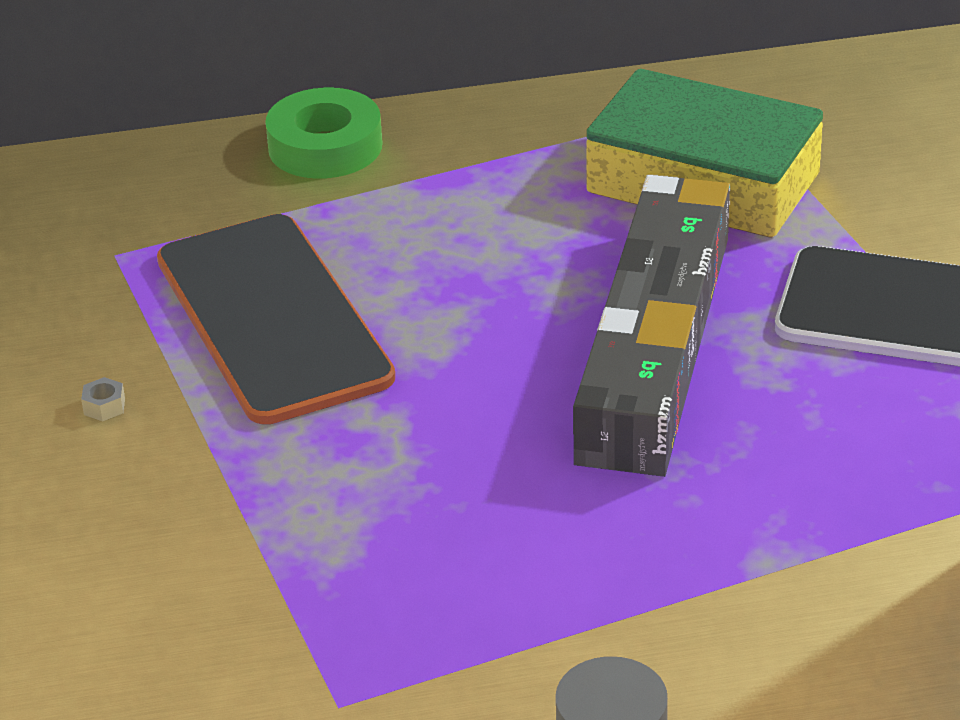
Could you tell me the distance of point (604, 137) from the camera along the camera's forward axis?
4.276 ft

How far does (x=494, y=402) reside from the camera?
119.3 centimetres

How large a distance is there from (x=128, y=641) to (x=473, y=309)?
0.279 m

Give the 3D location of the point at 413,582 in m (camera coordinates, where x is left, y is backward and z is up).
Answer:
(0.030, -1.095, -0.100)

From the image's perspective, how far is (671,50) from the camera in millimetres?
1671

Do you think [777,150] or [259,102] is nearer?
[777,150]

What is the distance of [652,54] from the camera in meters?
1.670

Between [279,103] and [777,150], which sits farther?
[279,103]

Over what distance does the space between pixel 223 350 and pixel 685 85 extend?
306 millimetres

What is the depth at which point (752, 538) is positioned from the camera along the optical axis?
1110mm

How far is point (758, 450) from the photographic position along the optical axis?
1158mm

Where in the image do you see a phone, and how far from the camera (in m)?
(274,319), 1.238 m

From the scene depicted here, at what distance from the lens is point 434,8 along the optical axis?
1.616m

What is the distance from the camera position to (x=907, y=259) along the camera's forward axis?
49.63 inches

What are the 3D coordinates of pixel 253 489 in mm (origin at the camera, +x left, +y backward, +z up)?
(106, -1148, -61)

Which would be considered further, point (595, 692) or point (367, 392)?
point (367, 392)

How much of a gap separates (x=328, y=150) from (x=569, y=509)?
1.008ft

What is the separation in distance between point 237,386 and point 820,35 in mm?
648
